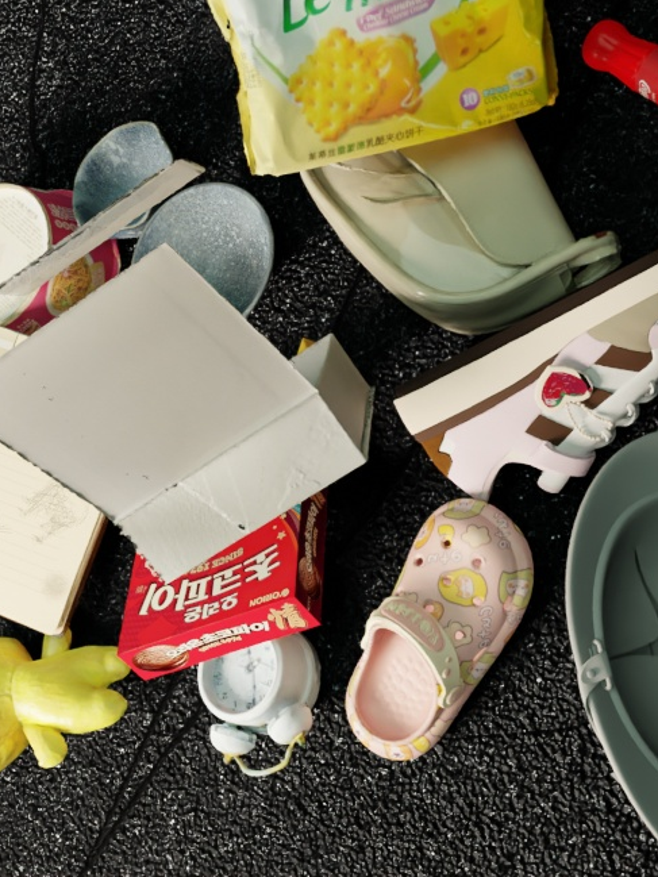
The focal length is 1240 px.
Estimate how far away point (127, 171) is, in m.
1.051
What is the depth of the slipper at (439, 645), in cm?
85.4
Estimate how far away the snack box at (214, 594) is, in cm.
93.6
